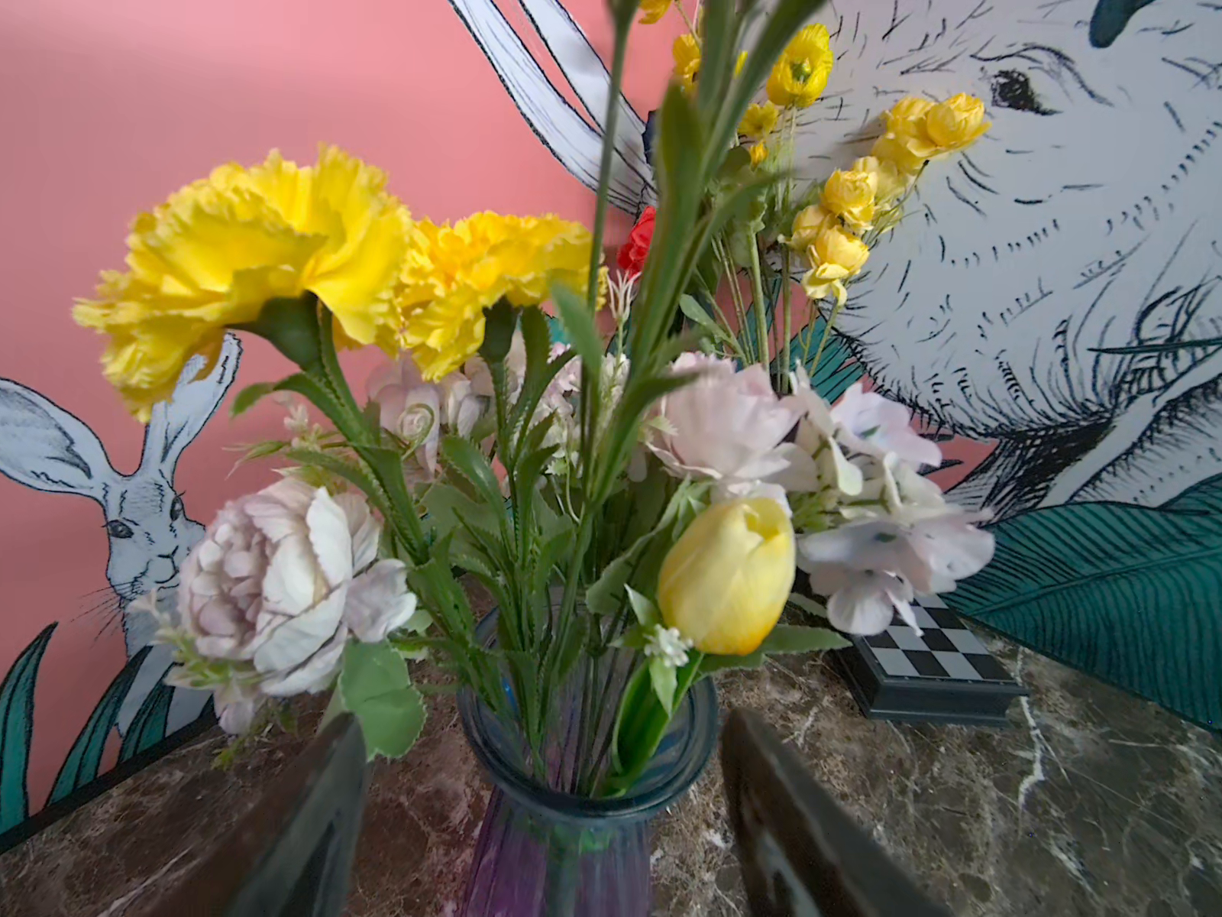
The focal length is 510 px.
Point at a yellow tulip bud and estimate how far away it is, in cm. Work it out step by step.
Location: (728, 571)
Endpoints: (696, 648), (759, 498)
Span in pixels = sqrt((759 - 696)^2 + (648 - 498)^2) = 163 px
Physical span: about 4.3 cm
Distance from the camera = focal length * physical span / span in pixels = 510 * 4.3 / 163 = 13.5 cm
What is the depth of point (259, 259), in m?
0.104
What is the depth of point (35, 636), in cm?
34.2
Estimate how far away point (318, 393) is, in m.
0.135
